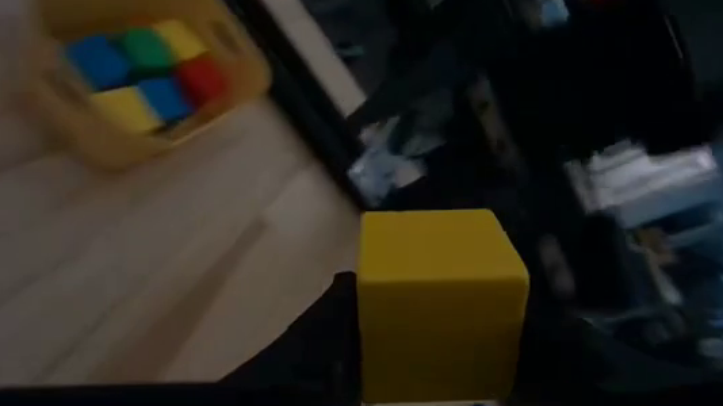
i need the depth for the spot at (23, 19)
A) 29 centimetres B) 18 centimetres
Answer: A
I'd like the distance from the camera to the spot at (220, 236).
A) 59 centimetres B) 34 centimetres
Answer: B
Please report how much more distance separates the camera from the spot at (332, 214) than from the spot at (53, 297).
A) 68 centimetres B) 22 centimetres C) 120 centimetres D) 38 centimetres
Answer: B
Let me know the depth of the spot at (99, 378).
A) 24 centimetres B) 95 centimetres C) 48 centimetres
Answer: A
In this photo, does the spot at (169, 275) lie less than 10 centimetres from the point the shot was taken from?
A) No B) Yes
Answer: A
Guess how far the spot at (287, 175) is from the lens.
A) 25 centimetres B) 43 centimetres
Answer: B
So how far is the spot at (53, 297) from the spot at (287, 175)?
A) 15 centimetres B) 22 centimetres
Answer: B
